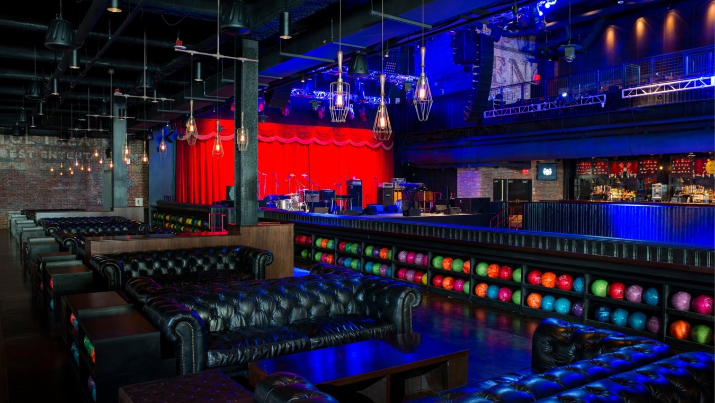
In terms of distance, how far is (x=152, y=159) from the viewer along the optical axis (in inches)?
679

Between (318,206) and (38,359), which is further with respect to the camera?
(318,206)

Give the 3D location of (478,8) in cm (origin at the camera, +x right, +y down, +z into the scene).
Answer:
(130, -207, 564)

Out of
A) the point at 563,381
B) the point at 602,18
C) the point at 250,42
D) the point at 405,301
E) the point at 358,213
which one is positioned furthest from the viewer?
the point at 602,18

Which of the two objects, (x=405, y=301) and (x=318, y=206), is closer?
(x=405, y=301)

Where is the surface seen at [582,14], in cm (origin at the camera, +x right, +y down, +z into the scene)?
(768, -638, 1797)

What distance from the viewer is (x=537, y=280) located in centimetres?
577

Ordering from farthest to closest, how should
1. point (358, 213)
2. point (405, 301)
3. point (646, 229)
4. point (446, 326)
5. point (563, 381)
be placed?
1. point (358, 213)
2. point (646, 229)
3. point (446, 326)
4. point (405, 301)
5. point (563, 381)

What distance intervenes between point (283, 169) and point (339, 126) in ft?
8.41

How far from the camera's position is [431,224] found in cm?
720

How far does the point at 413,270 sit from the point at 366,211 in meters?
6.39

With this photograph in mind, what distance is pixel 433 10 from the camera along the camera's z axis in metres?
5.56

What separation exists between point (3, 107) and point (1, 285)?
9418mm

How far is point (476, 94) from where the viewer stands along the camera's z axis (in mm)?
12789

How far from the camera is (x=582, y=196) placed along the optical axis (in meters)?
19.6

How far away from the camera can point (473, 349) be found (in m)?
4.62

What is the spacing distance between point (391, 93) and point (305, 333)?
14.1m

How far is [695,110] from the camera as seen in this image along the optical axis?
11.8 m

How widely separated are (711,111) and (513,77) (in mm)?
8998

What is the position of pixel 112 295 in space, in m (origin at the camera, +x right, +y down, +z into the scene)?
(-1.90, 0.72, 4.07)

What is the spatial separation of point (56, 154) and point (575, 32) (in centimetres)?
1890

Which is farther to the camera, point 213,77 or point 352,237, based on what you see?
point 213,77

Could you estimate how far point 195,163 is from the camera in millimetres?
16531
